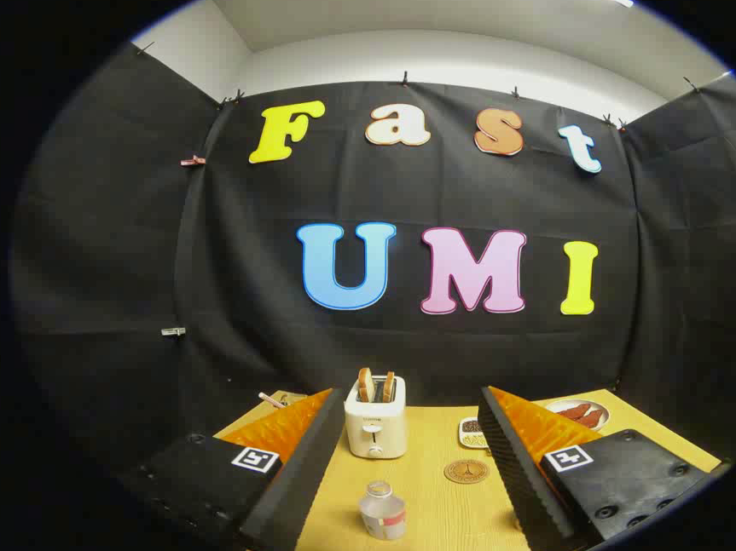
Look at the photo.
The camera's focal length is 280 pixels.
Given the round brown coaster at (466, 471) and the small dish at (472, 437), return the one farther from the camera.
small dish

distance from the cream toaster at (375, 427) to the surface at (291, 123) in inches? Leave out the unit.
45

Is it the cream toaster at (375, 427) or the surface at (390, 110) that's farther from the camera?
surface at (390, 110)

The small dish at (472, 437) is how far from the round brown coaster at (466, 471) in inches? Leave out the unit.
5

